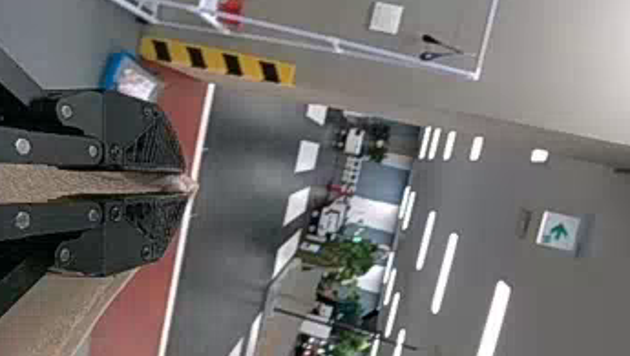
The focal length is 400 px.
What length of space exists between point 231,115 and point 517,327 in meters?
2.96

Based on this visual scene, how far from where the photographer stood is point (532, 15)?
165.0cm

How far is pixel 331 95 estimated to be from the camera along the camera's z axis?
2.00 metres

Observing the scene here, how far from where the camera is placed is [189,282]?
10.831ft

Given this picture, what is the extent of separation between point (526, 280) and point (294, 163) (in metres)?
3.93

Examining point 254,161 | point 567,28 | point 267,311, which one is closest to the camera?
point 567,28

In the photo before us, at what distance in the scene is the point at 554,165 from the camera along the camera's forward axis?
324.3cm

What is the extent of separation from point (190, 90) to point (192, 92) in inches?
0.95

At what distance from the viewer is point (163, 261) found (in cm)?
276.4

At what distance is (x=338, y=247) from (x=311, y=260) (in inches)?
40.34

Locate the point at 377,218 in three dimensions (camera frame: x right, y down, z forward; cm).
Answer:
(237.2, 154.2, 1512.6)

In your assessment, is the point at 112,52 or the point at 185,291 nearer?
the point at 112,52

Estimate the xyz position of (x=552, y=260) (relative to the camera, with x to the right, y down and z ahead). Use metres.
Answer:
(1.762, 0.612, 2.896)

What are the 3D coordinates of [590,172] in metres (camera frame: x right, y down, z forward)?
(1.879, -0.037, 2.659)

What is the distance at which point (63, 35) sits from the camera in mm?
1524

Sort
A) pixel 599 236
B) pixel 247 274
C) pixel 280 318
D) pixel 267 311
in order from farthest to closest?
pixel 280 318
pixel 267 311
pixel 247 274
pixel 599 236

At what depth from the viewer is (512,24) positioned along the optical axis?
5.456ft

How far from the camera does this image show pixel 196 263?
3.36m

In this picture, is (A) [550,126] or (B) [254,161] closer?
(A) [550,126]

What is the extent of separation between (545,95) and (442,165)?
23.237ft

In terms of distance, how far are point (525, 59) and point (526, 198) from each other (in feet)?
7.76

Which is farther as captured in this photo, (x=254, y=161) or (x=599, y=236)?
(x=254, y=161)

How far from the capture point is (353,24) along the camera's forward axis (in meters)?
1.79
